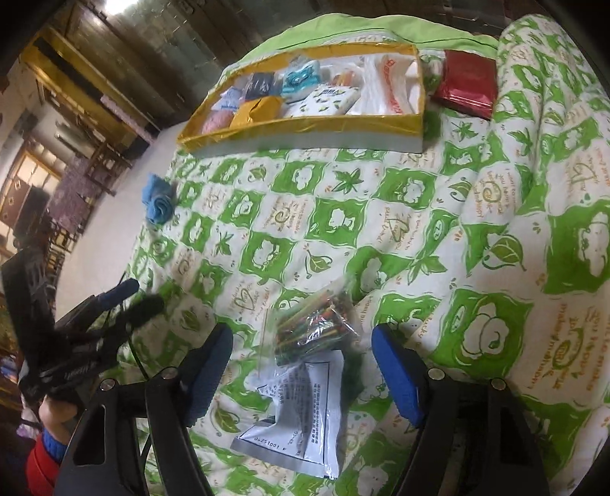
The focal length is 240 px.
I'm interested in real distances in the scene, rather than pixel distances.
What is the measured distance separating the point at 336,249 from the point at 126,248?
1.715 metres

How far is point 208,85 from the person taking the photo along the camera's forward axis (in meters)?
1.217

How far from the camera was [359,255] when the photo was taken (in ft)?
0.507

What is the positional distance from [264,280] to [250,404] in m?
0.094

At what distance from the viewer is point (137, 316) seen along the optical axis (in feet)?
0.462

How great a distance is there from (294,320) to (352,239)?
0.068m

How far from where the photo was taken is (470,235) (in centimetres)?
10.0

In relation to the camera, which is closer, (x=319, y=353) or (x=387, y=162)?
(x=319, y=353)

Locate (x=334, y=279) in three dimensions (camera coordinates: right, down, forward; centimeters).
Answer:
(2.2, 1.1, 15.7)

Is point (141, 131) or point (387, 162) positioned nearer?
point (387, 162)

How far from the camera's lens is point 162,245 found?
0.244 metres

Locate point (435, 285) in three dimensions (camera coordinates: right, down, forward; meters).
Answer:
(0.070, 0.012, 0.108)

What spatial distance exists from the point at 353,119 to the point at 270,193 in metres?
0.098

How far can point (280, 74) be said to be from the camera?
0.259 metres

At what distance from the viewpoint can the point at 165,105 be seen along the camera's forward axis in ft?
5.014

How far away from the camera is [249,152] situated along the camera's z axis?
24.0 centimetres

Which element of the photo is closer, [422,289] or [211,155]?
[422,289]

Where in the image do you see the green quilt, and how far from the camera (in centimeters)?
(381, 214), 15.6 centimeters

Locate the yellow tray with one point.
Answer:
(305, 130)
